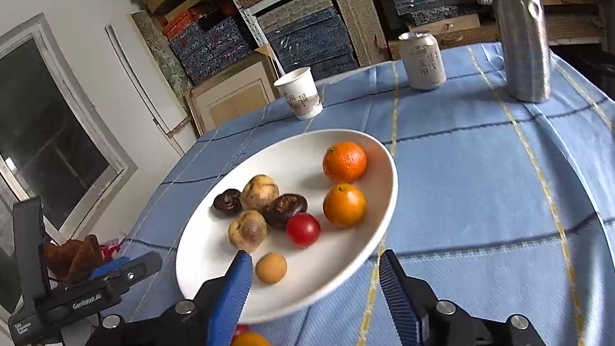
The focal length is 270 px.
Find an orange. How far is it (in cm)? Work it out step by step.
Position in the image: (345, 159)
Edge pixels: (322, 162), (366, 162)
Span in pixels = 366 - 322 = 44 px
True span: about 4.5 cm
Depth = focal length * true span / span in pixels = 270 * 4.5 / 44 = 27.6 cm
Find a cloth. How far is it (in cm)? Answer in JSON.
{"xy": [530, 210], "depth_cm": 17.0}
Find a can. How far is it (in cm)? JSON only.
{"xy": [419, 51], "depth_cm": 33.9}
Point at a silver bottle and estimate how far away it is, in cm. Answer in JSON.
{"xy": [521, 75], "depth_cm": 24.7}
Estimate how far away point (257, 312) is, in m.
0.188
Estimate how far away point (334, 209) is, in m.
0.222
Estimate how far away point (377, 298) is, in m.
0.184
